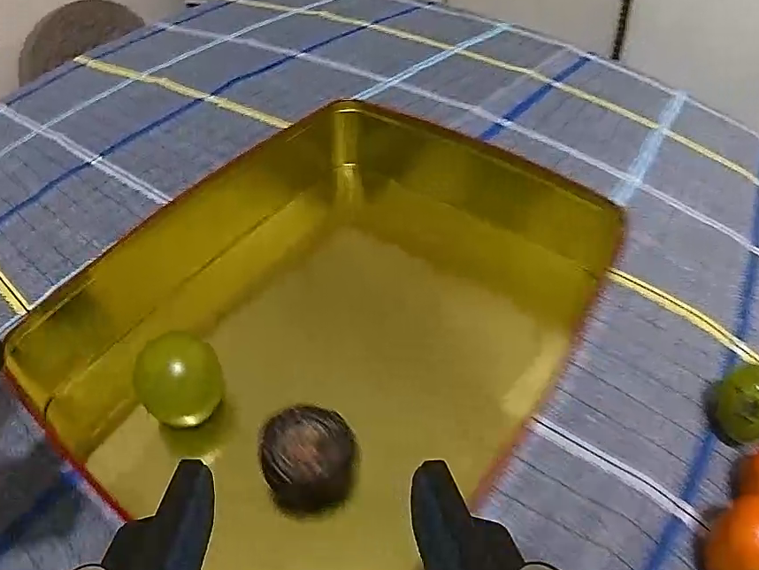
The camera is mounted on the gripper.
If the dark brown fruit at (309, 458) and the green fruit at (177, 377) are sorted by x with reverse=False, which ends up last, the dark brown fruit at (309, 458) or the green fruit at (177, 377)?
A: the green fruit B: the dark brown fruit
B
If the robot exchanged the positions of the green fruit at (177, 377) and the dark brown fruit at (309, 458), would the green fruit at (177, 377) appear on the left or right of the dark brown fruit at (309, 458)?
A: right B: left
A
